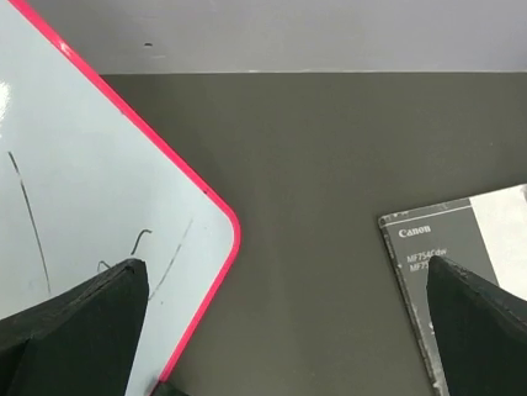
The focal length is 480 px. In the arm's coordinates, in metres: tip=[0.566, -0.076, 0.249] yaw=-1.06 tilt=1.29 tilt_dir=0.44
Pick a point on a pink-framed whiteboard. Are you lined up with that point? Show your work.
Pink-framed whiteboard: at (5, 207)
Spot straight below the gripper: (216, 354)
Error right in the image ≈ -0.118 m
Error up in the image ≈ 0.050 m
Image right, in the arm's axes = (cos(yaw), sin(yaw)) = (cos(-1.06), sin(-1.06)) = (0.489, -0.872)
Image up, in the arm's axes = (-sin(yaw), cos(yaw)) = (0.872, 0.489)
Move = error right · image right + error up · image up = -0.118 · (0.489, -0.872) + 0.050 · (0.872, 0.489) = (-0.014, 0.127) m
Goal = tip + move = (0.566, -0.076) + (-0.014, 0.127) = (0.552, 0.051) m
Distance to move = √((-0.014)² + 0.127²) = 0.128 m
Lined up (within 0.02 m)? 0.128 ≥ 0.02, so no
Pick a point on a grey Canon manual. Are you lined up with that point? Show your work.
Grey Canon manual: at (510, 243)
Spot straight below the gripper: (216, 354)
Error right in the image ≈ 0.247 m
Error up in the image ≈ 0.098 m
Image right, in the arm's axes = (cos(yaw), sin(yaw)) = (cos(-1.06), sin(-1.06)) = (0.489, -0.872)
Image up, in the arm's axes = (-sin(yaw), cos(yaw)) = (0.872, 0.489)
Move = error right · image right + error up · image up = 0.247 · (0.489, -0.872) + 0.098 · (0.872, 0.489) = (0.206, -0.167) m
Goal = tip + move = (0.566, -0.076) + (0.206, -0.167) = (0.772, -0.243) m
Distance to move = √(0.206² + (-0.167)²) = 0.265 m
Lined up (within 0.02 m)? 0.265 ≥ 0.02, so no
